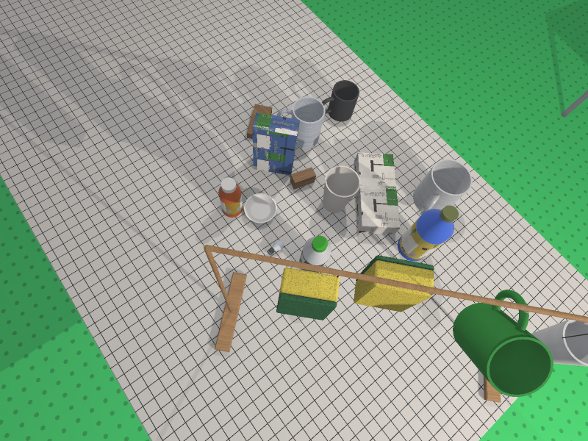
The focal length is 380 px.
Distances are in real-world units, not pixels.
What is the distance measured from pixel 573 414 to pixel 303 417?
1461 millimetres

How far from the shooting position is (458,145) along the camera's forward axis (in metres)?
2.050

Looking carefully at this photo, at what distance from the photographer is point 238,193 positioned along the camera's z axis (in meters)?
0.809

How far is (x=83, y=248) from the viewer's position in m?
0.826

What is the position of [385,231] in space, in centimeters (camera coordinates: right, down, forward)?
(21.1, 2.6, 88.5)

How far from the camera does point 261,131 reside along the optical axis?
0.790 m

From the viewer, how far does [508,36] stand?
2.411m

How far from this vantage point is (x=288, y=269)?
0.442 meters

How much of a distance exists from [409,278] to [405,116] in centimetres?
70.7

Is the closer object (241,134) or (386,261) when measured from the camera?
(386,261)

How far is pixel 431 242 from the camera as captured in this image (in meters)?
0.766

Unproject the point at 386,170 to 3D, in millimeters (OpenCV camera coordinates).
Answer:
(222, -120, 918)

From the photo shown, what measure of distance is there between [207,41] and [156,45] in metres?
0.141

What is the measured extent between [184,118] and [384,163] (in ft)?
1.687

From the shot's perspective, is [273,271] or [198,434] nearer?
[198,434]

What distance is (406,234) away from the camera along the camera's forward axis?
0.836 metres

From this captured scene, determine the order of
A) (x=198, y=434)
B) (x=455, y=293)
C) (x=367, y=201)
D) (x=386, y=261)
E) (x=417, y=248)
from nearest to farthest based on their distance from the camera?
(x=455, y=293) < (x=386, y=261) < (x=198, y=434) < (x=417, y=248) < (x=367, y=201)
